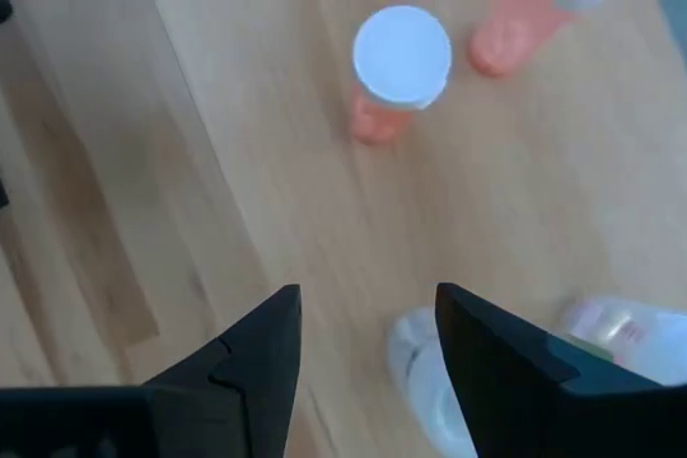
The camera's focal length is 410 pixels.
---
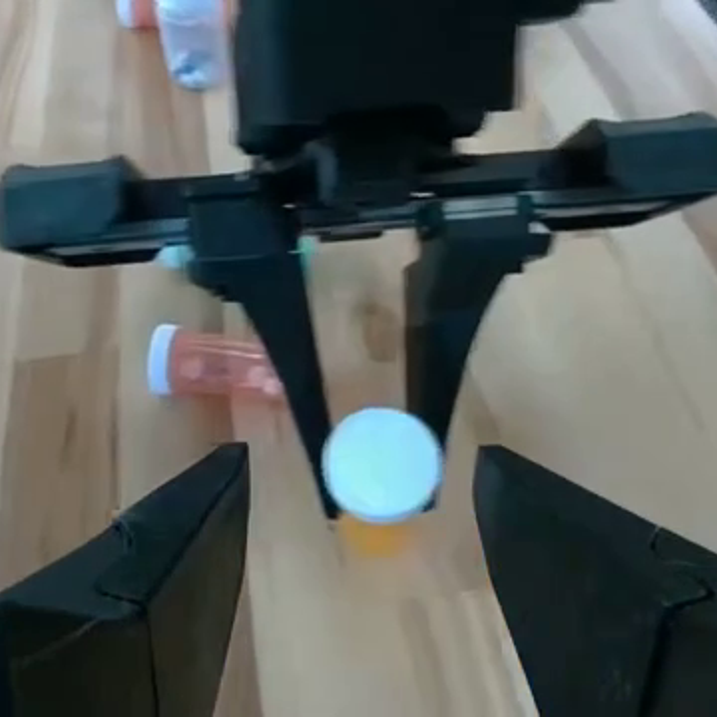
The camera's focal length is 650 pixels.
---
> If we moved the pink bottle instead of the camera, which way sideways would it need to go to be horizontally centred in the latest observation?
Right.
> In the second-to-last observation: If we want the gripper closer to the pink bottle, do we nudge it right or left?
Right.
